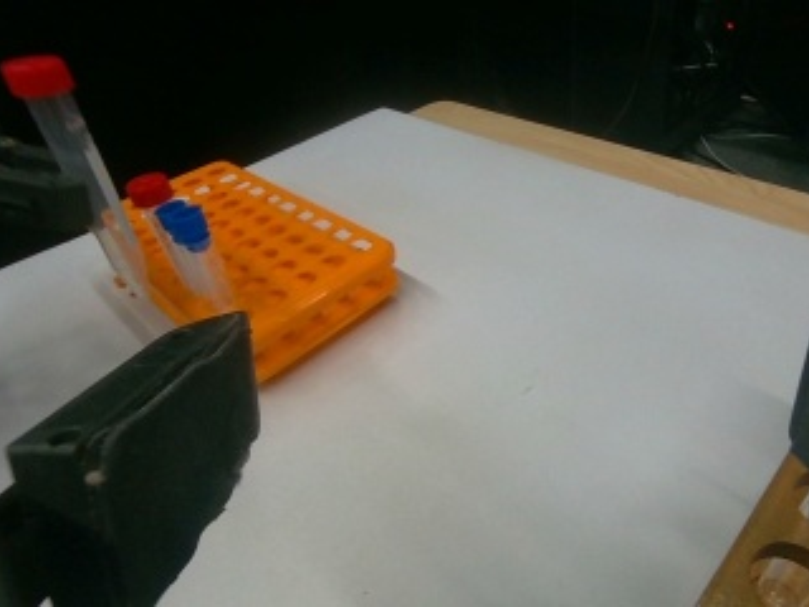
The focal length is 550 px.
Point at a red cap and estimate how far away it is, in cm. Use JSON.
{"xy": [36, 77], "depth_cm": 21.5}
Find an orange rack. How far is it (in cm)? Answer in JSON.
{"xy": [309, 264], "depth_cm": 34.9}
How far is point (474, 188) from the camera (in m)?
0.503
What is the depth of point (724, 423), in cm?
28.0
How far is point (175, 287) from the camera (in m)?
0.343
